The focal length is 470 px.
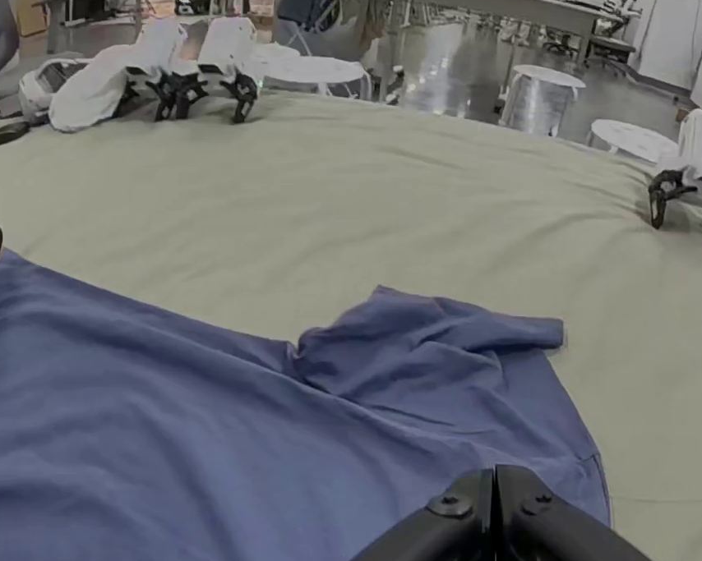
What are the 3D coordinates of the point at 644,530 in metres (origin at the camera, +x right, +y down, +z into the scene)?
(0.175, 0.167, 0.230)

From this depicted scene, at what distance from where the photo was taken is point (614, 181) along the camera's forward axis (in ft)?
2.265

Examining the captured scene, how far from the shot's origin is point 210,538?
24.6 cm

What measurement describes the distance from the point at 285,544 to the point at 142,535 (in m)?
0.088

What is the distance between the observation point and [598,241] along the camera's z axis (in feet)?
1.705

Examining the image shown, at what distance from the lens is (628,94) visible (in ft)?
12.923

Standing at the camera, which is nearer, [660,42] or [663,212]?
[663,212]

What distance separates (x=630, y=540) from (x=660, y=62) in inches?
234.65

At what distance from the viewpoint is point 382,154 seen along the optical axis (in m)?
0.709

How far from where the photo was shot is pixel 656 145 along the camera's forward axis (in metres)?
1.011

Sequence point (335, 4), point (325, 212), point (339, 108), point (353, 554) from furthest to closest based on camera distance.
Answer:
point (335, 4) → point (339, 108) → point (325, 212) → point (353, 554)

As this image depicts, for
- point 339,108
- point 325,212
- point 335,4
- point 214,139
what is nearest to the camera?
point 325,212

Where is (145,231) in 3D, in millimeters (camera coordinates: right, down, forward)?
(-236, -52, 508)

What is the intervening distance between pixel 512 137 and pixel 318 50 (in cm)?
182.4

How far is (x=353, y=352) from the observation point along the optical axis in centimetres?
34.7

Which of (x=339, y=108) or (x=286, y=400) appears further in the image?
(x=339, y=108)

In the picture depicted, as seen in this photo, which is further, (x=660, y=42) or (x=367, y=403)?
(x=660, y=42)

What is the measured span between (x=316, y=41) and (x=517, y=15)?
3.400 feet

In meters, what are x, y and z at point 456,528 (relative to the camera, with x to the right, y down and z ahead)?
(0.017, 0.046, 0.077)

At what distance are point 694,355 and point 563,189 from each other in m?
0.359

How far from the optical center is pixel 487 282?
448 millimetres

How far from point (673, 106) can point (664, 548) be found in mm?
5128

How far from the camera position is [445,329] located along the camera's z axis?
36.6cm
